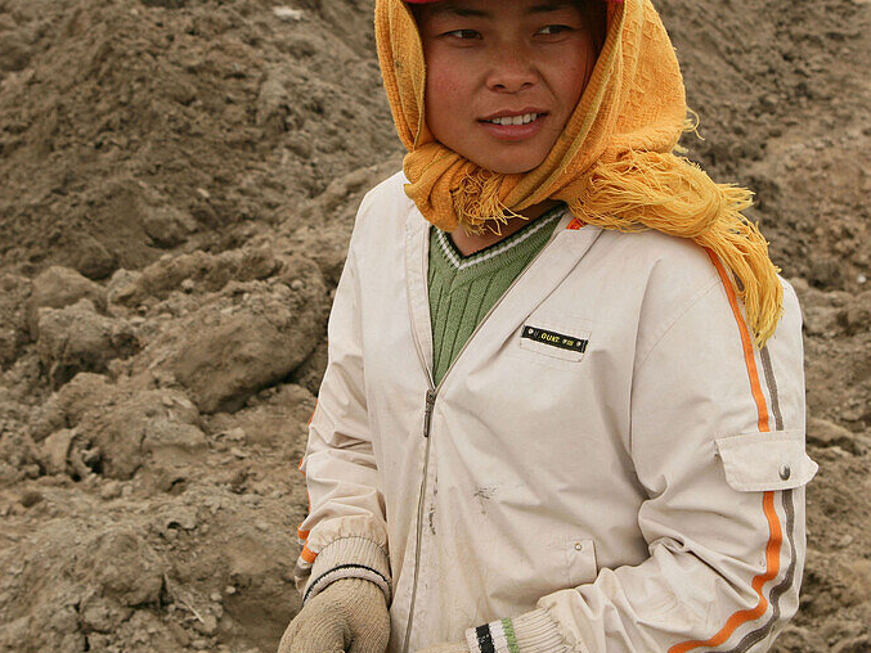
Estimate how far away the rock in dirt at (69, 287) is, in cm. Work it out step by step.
Edges: (31, 291), (100, 289)
True span ~ 34.0 cm
Span in pixels = sqrt((100 - 31)**2 + (291 - 289)**2) = 69 px
Focal length ~ 1040 px
Depth = focal length * true span / span in pixels = 1040 * 34.0 / 69 = 512.5 cm
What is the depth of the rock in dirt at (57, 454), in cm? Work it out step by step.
Edges: (63, 428), (52, 475)
True span ~ 18.0 cm
Span in pixels = sqrt((63 - 52)**2 + (475 - 428)**2) = 48 px
Depth = focal length * true span / span in pixels = 1040 * 18.0 / 48 = 390.0 cm
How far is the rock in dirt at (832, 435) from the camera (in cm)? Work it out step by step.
Edges: (806, 430), (855, 439)
True span ~ 19.7 cm
Span in pixels = sqrt((855 - 806)**2 + (439 - 430)**2) = 50 px
Depth = focal length * true span / span in pixels = 1040 * 19.7 / 50 = 409.8 cm
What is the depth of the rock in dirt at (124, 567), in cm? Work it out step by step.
Edges: (128, 528), (128, 606)
True span ~ 21.9 cm
Span in pixels = 606 - 528 = 78 px
Depth = focal length * true span / span in pixels = 1040 * 21.9 / 78 = 292.0 cm
